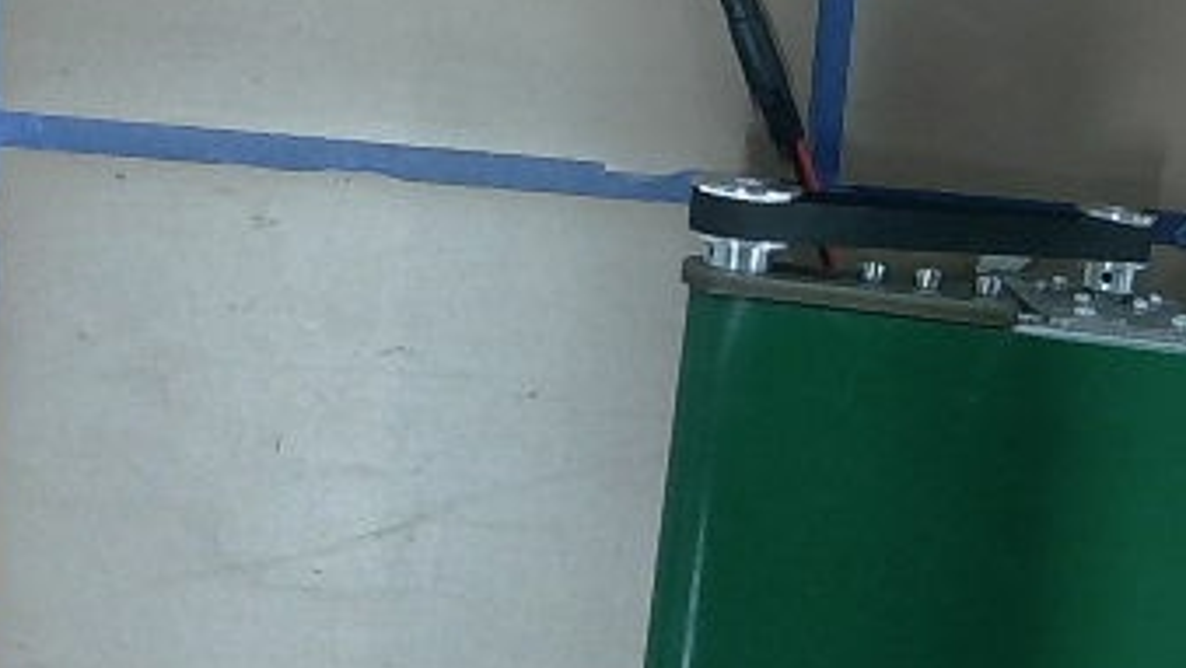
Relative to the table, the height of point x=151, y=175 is 0.0 cm.
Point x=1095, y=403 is 7.0 cm above the table.
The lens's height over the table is 45.7 cm.
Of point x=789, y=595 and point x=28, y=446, point x=789, y=595 is higher.
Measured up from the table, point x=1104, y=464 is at 7.0 cm.
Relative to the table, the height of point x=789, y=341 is 7.2 cm.
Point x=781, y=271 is 6.4 cm above the table.
